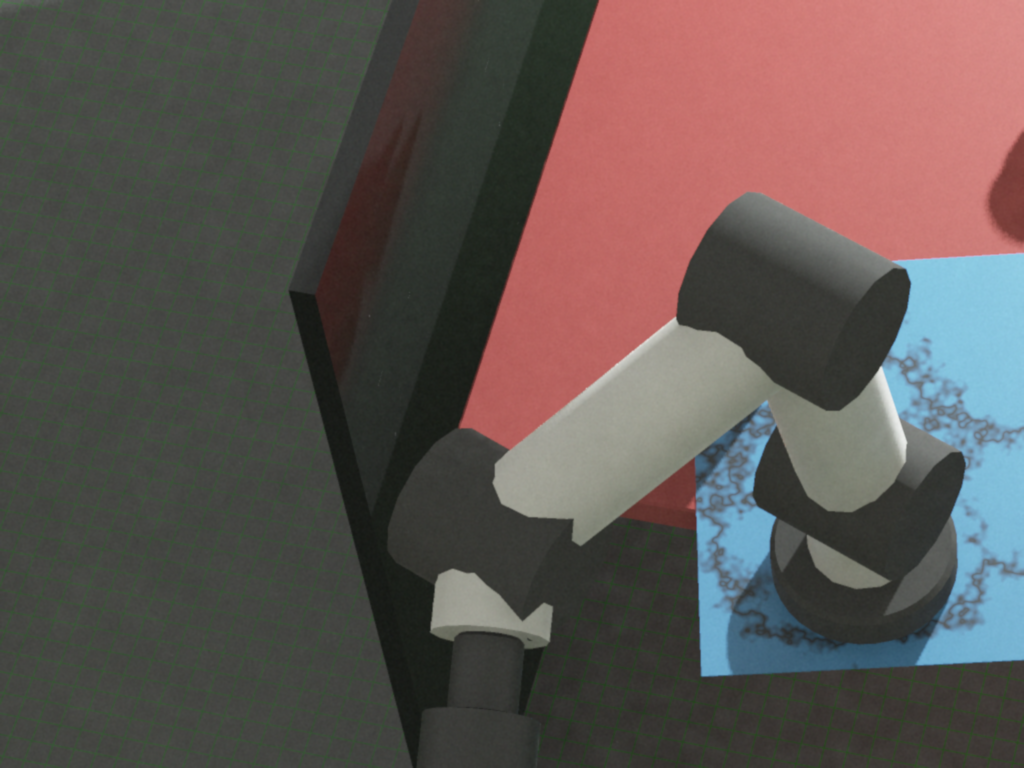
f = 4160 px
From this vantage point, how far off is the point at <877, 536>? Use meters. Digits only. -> 2.87
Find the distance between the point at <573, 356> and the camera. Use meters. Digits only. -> 3.15
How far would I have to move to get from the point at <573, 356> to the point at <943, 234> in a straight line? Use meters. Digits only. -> 0.30
